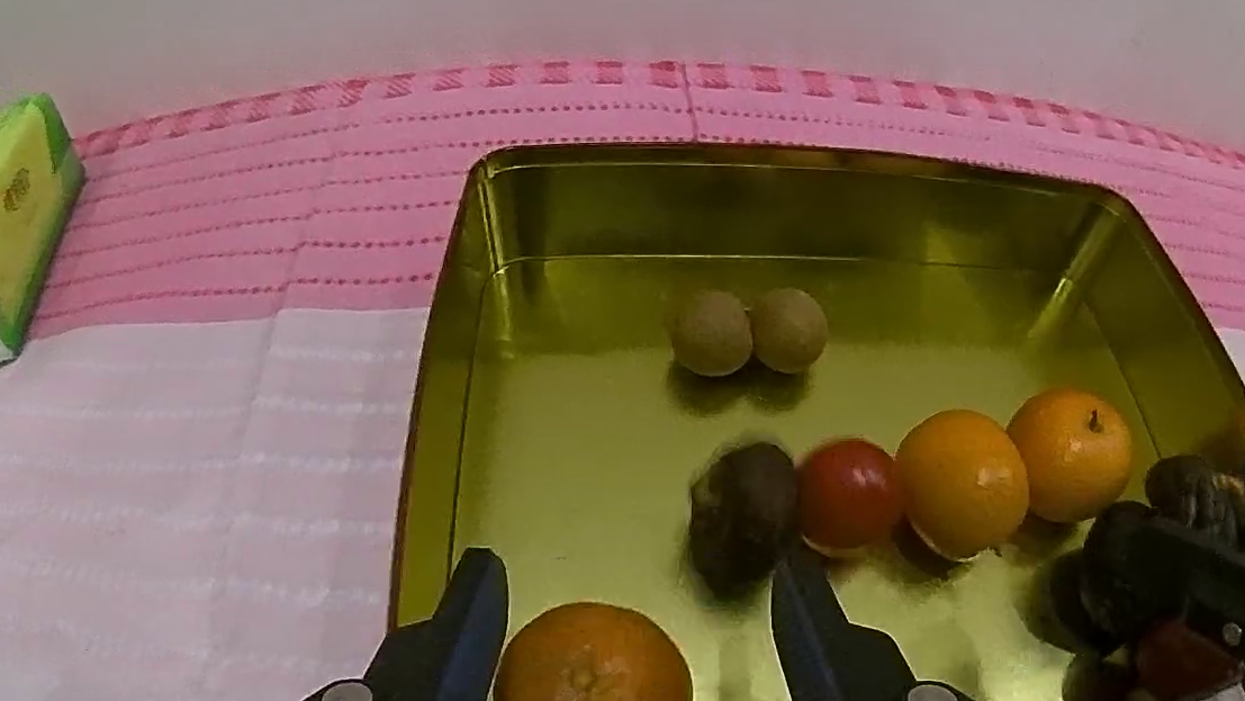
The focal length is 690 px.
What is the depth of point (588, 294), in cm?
22.7
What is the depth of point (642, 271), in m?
0.232
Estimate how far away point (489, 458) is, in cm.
19.0
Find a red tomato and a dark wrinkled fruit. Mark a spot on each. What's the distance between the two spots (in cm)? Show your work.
Red tomato: pixel (847, 497), depth ≈ 15.6 cm
Dark wrinkled fruit: pixel (742, 514), depth ≈ 15.3 cm
Difference in the image plane ≈ 2.6 cm
Depth difference = 15.6 − 15.3 = 0.3 cm
Straight-line distance = √(difference in the image plane² + depth difference²) = √(2.6² + 0.3²) = 2.6 cm
